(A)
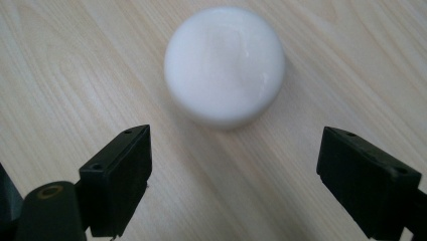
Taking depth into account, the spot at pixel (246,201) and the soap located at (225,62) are 3.5 inches apart.
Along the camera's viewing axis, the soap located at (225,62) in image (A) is 4.2 inches out.
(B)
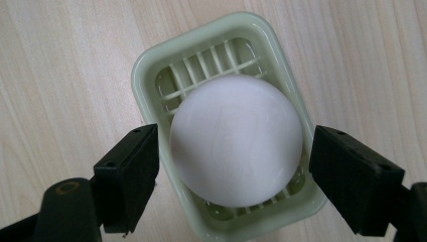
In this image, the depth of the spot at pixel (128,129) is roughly 6.0 inches.
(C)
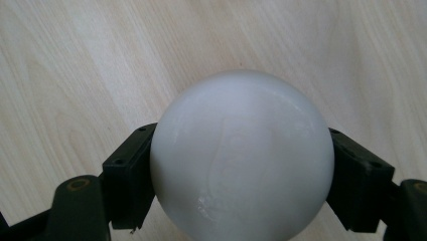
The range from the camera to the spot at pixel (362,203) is 2.6 inches.
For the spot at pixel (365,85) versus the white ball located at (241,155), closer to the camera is the white ball located at (241,155).
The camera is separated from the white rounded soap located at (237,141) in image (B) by 3.9 inches.
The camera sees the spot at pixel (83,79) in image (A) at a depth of 5.9 inches.
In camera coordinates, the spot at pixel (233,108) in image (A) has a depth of 4.2 inches.
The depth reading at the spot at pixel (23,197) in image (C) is 5.8 inches.
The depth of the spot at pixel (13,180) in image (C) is 5.8 inches.
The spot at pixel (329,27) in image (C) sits 5.2 inches from the camera.
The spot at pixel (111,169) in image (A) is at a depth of 2.5 inches.
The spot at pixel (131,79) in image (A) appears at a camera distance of 5.8 inches.
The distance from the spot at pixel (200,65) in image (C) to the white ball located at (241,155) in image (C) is 3.3 inches.
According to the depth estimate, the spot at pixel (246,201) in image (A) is 5.5 inches from the camera.
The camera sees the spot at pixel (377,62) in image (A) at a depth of 5.7 inches.
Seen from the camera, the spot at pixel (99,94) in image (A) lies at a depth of 5.8 inches.
